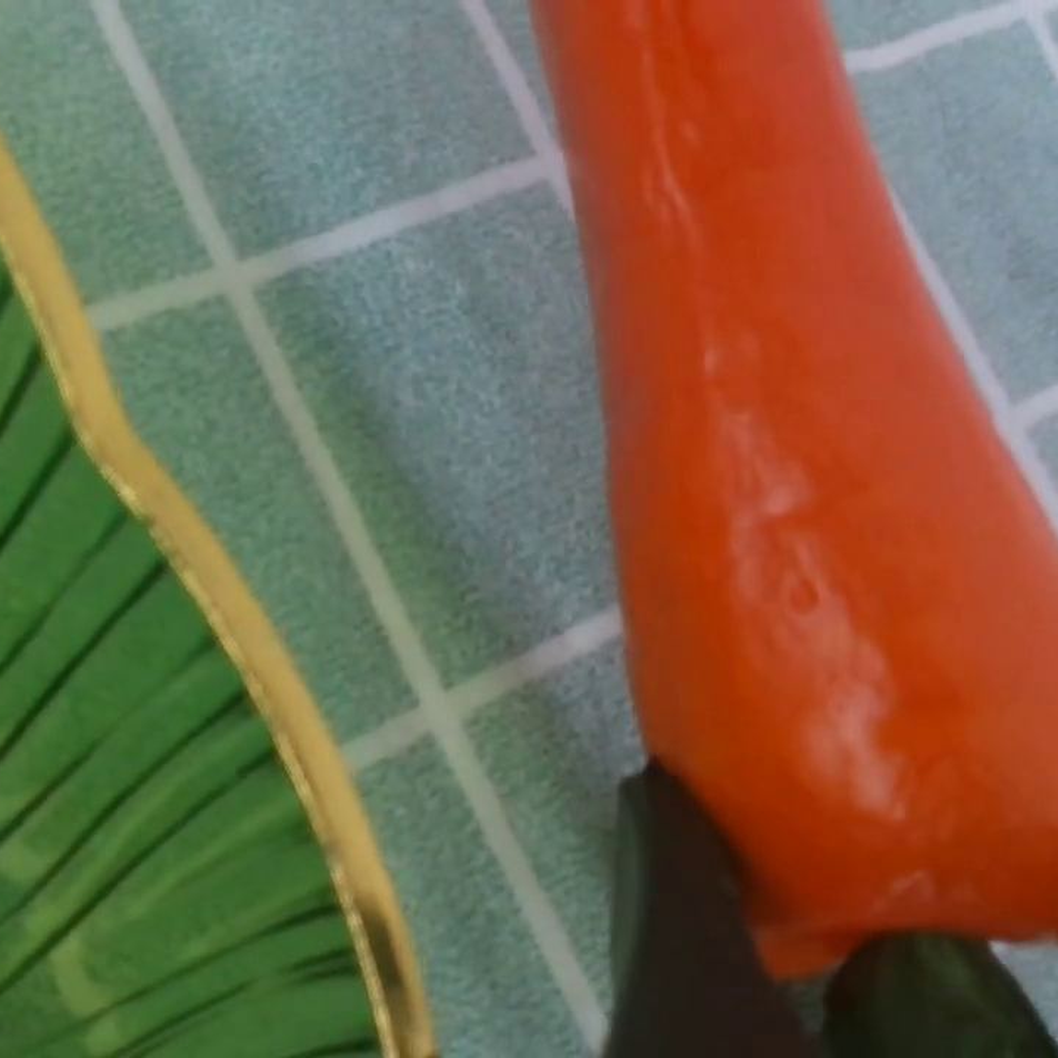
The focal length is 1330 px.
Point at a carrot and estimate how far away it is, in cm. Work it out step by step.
Location: (885, 707)
Opposite edges: (617, 558), (979, 396)
Span in pixels = sqrt((979 - 617)^2 + (558 - 396)^2) = 397 px
True span ≈ 3.0 cm
Depth = focal length * true span / span in pixels = 1330 * 3.0 / 397 = 10.1 cm
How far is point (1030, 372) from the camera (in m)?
0.192
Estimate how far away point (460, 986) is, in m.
0.146
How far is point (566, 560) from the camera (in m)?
0.164
